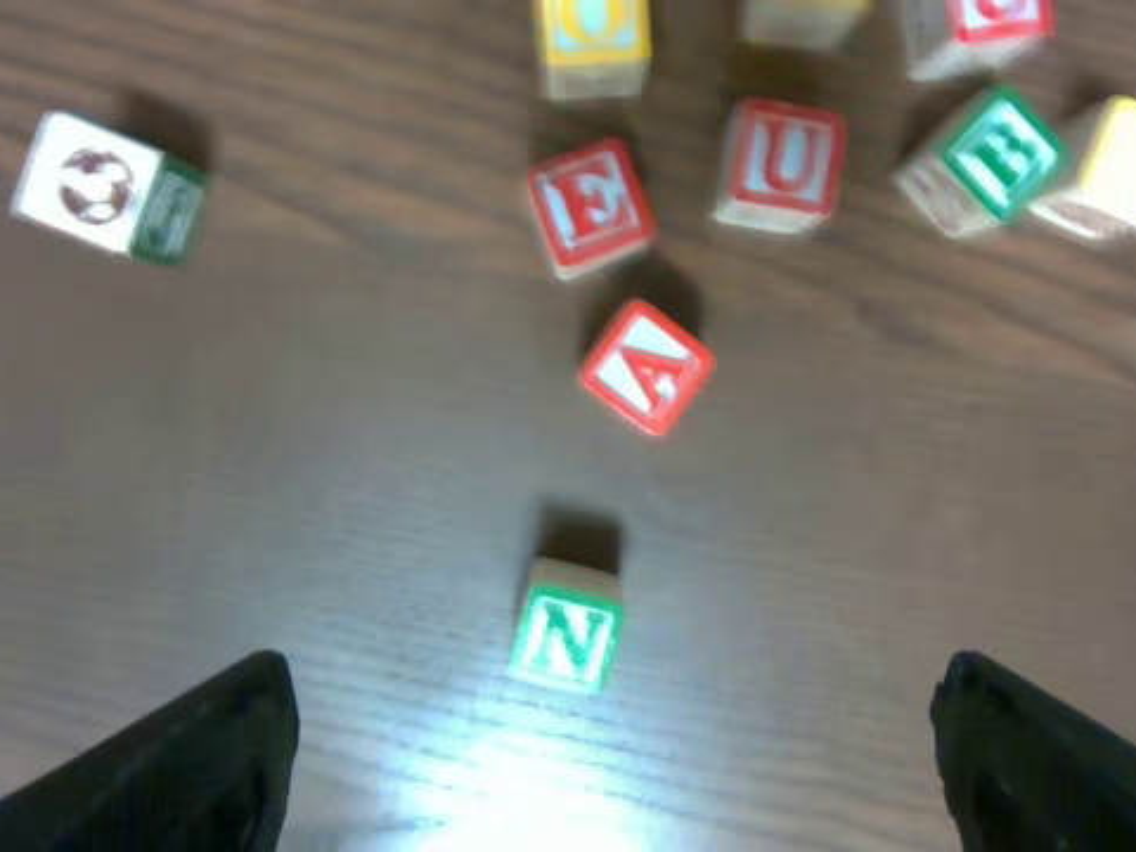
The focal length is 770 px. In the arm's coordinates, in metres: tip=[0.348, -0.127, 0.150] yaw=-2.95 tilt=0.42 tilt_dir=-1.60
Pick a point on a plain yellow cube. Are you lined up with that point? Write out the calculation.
Plain yellow cube: at (1134, 162)
Where the gripper would land: (559, 507)
Gap right in the picture ≈ 0.169 m
Gap up in the picture ≈ 0.110 m
Picture right, in the arm's axes = (cos(yaw), sin(yaw)) = (cos(-2.95), sin(-2.95)) = (-0.982, -0.190)
Picture up, in the arm's axes = (-sin(yaw), cos(yaw)) = (0.190, -0.982)
Move = gap right · picture right + gap up · picture up = 0.169 · (-0.982, -0.190) + 0.110 · (0.190, -0.982) = (-0.145, -0.140) m
Target = tip + move = (0.348, -0.127) + (-0.145, -0.140) = (0.203, -0.267) m
Distance to move = √((-0.145)² + (-0.140)²) = 0.202 m
Lined up (within 0.02 m)? 0.202 ≥ 0.02, so no
